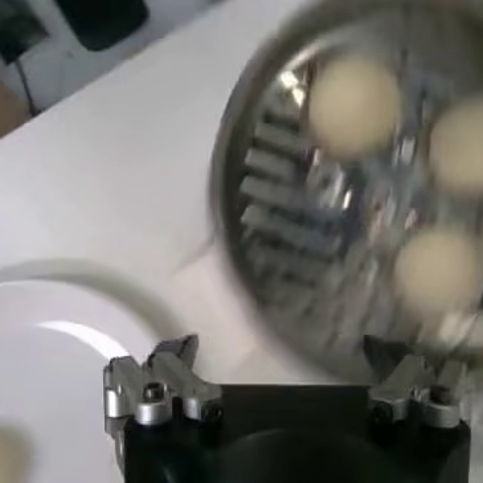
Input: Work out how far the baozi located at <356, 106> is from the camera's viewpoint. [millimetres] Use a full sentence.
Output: The camera sees the baozi located at <356, 106> at a depth of 347 mm.
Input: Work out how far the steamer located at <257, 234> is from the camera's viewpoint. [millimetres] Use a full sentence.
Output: The camera sees the steamer located at <257, 234> at a depth of 350 mm.
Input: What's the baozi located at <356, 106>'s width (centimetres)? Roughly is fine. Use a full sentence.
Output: Measured across, the baozi located at <356, 106> comes to 8 cm.
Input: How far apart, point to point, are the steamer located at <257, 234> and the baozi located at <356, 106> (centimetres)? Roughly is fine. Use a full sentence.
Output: The distance from the steamer located at <257, 234> to the baozi located at <356, 106> is 13 cm.
